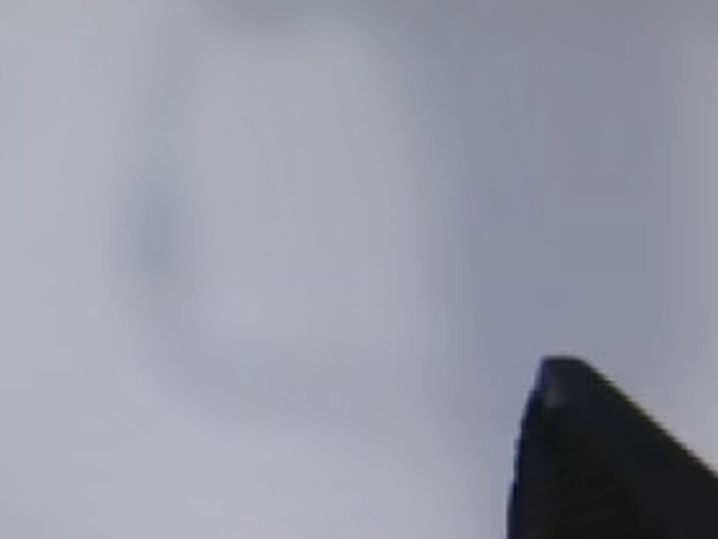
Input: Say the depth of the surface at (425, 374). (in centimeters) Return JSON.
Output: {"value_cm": 38.2}
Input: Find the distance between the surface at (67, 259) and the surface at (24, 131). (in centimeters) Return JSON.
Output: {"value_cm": 4.1}
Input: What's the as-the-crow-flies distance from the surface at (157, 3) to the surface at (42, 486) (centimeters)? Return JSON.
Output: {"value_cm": 15.1}
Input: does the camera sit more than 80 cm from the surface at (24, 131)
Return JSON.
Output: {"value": false}
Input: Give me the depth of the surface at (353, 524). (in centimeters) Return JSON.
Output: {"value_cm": 38.5}
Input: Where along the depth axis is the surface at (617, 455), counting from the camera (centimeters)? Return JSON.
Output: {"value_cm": 10.1}
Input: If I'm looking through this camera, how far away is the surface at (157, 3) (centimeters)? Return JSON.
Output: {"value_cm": 37.2}
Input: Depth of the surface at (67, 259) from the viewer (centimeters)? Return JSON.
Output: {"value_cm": 37.7}
